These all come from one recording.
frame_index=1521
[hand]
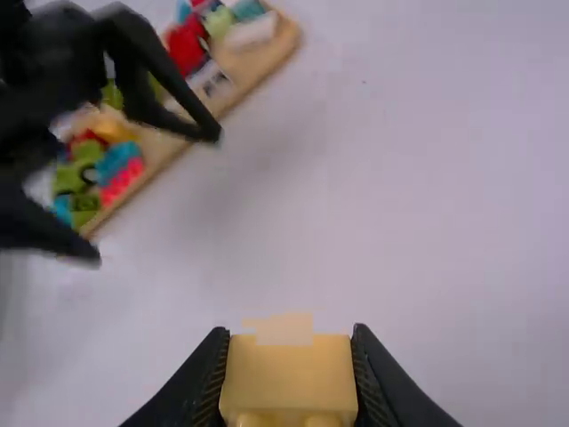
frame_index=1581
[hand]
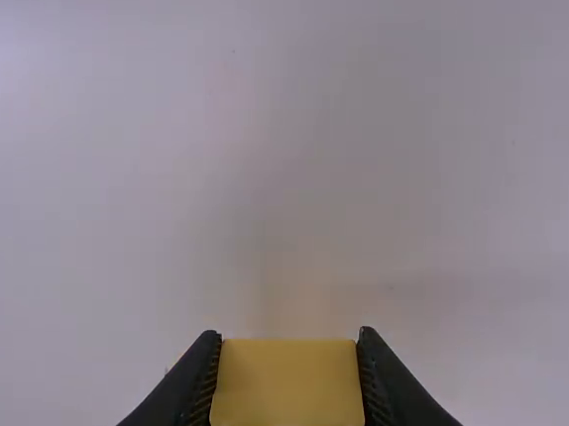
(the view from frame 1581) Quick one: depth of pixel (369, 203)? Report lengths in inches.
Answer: Roughly 4.3 inches from the viewpoint.
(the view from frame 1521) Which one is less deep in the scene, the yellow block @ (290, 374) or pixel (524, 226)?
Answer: The yellow block @ (290, 374) is closer to the camera.
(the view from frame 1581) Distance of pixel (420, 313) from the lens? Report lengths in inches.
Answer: Roughly 4.8 inches.
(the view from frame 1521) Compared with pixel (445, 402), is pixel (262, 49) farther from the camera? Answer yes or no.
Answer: Yes.
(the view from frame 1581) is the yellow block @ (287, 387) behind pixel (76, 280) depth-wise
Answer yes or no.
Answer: No.
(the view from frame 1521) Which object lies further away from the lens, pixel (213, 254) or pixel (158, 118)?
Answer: That would be pixel (213, 254).
